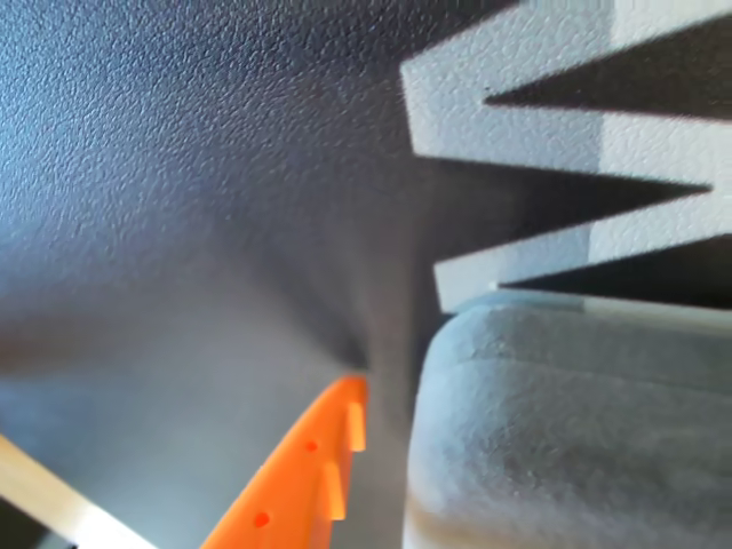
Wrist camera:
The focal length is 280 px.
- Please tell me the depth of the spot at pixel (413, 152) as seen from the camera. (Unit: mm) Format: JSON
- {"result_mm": 80}
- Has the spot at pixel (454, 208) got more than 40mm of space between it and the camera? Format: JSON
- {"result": true}
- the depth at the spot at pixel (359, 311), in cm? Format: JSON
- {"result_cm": 10.9}
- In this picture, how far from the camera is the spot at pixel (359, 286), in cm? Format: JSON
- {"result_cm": 10.4}
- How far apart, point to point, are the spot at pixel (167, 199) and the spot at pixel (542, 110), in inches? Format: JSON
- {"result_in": 4.9}
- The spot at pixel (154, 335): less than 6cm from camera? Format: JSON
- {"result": false}
